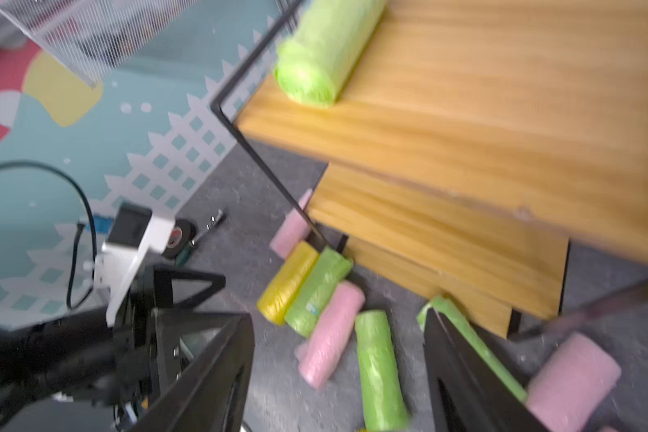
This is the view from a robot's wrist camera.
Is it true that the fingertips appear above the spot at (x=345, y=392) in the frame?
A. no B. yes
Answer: B
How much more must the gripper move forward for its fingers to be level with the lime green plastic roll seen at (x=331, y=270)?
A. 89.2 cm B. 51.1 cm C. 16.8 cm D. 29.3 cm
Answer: D
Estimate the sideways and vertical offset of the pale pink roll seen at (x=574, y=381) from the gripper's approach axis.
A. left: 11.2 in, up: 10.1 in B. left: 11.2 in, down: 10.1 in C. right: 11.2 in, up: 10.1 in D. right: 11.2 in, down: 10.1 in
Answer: D
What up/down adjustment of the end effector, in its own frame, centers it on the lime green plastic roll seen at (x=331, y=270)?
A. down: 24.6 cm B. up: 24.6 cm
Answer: A
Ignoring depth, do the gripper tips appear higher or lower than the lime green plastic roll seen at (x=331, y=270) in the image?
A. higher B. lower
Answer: B
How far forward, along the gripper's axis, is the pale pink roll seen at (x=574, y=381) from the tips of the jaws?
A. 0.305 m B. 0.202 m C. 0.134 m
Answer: C
